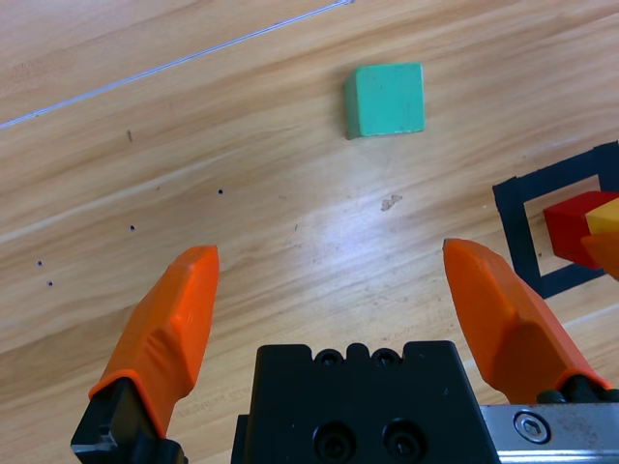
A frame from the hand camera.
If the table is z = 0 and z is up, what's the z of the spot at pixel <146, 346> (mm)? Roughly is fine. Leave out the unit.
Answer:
187
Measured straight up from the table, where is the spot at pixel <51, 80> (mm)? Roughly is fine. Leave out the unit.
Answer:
0
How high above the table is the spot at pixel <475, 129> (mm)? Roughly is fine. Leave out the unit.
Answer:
0
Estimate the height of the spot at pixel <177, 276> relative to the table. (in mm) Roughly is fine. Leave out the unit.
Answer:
163
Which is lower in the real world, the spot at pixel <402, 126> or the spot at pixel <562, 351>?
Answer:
spot at pixel <402, 126>
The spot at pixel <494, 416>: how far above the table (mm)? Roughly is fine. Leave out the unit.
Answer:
214
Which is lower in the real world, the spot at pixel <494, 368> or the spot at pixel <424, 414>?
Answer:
spot at pixel <494, 368>
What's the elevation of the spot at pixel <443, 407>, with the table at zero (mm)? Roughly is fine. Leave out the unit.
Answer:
214
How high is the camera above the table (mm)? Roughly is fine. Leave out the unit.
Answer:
272
